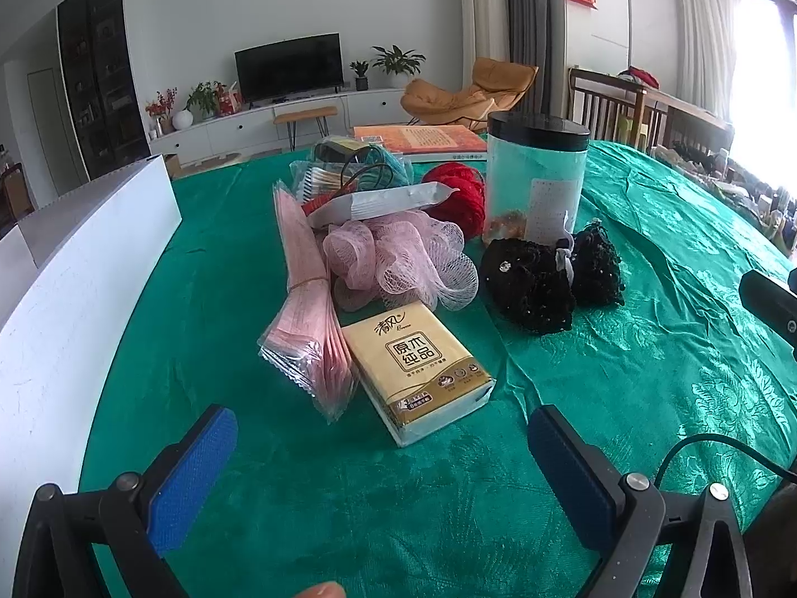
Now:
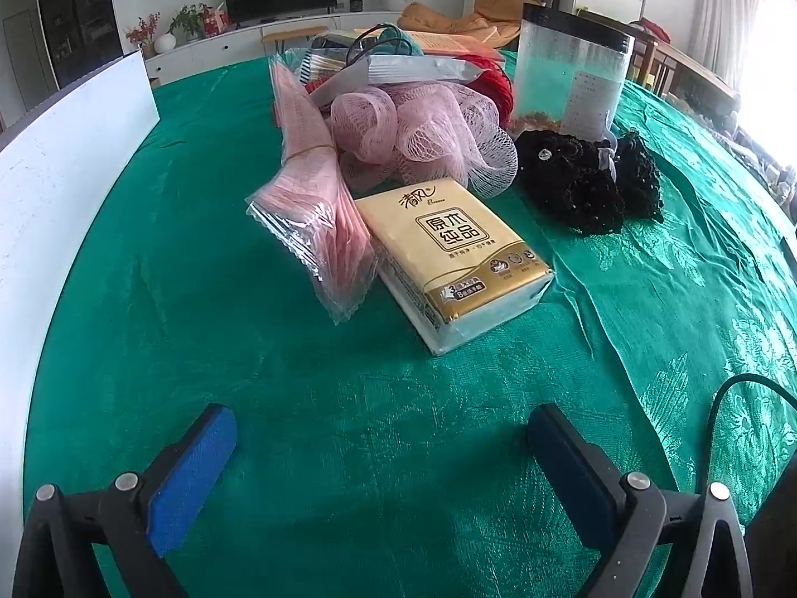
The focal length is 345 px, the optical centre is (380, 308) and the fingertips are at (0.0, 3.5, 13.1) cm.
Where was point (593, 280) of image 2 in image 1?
[543, 375]
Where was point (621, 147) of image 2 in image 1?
[578, 244]
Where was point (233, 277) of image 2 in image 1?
[252, 384]
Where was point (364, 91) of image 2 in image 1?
[348, 228]
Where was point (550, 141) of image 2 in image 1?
[511, 252]
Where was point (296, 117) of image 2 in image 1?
[296, 250]
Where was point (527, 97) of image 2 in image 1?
[496, 205]
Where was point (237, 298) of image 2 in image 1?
[255, 401]
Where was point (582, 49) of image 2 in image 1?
[538, 156]
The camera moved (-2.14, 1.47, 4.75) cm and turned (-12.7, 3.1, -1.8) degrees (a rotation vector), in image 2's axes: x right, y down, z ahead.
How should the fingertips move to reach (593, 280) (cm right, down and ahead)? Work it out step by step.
Same point in image 1: (543, 375)
Lens distortion: too large to triangulate
Depth ≈ 15.1 cm
Right of the camera ≈ 10.9 cm
Down from the camera ≈ -1.4 cm
Offset = (right, down, depth) − fingertips = (10.9, -1.4, 15.1) − (0.0, 3.5, 13.1) = (10.9, -4.9, 2.0) cm
Would closing now pinch that exact spot? no
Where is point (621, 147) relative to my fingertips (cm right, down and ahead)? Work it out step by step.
Same point in image 1: (578, 244)
Lens distortion: too large to triangulate
Depth ≈ 16.7 cm
Right of the camera ≈ 15.9 cm
Down from the camera ≈ -10.6 cm
Offset = (right, down, depth) − fingertips = (15.9, -10.6, 16.7) − (0.0, 3.5, 13.1) = (15.9, -14.1, 3.6) cm
Would closing now pinch that exact spot? no
